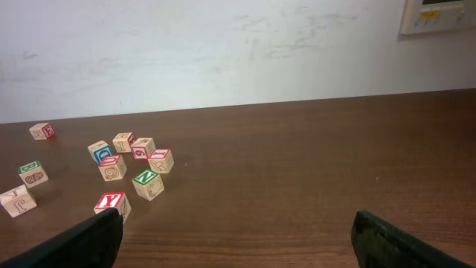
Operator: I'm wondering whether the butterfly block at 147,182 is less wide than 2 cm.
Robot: No.
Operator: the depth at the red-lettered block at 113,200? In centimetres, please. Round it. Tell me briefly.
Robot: That's 32 cm.
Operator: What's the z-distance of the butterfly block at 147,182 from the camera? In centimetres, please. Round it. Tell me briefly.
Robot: Close to 34 cm.
